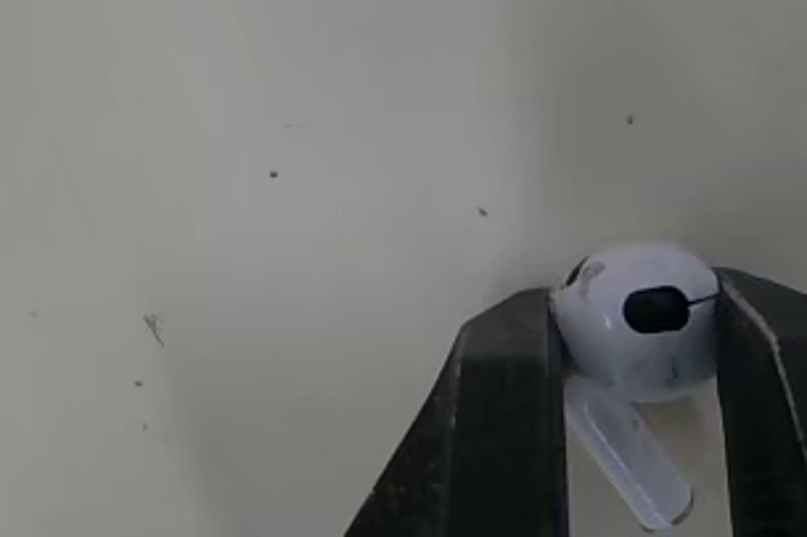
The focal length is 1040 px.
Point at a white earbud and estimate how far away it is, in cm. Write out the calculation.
Location: (636, 308)
Endpoints: (623, 496), (639, 245)
Size in pixels = sqrt((639 - 623)**2 + (496 - 245)**2) = 252 px
Physical size ~ 2.4 cm
Distance from the camera = focal length * physical size / size in pixels = 1040 * 2.4 / 252 = 9.9 cm
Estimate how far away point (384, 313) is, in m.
0.105
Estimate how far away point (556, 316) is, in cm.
9.2
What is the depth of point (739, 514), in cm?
8.3
